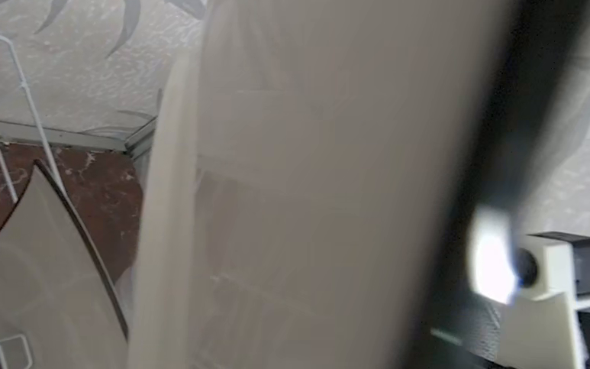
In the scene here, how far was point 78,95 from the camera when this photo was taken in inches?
26.19

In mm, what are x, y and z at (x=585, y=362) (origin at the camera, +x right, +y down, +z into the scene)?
(155, 94, 335)

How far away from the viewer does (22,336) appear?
1.185 ft

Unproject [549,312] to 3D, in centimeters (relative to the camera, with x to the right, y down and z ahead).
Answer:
(13.7, 6.8, 33.4)

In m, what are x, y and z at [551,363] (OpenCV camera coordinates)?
(0.136, 0.094, 0.330)

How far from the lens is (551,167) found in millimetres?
765

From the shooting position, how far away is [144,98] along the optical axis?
2.574 feet

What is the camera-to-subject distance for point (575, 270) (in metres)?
0.34

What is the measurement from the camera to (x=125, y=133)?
0.86 meters

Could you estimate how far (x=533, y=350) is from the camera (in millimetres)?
336

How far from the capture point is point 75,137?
0.72 m

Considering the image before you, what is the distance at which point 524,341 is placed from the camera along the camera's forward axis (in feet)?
1.11
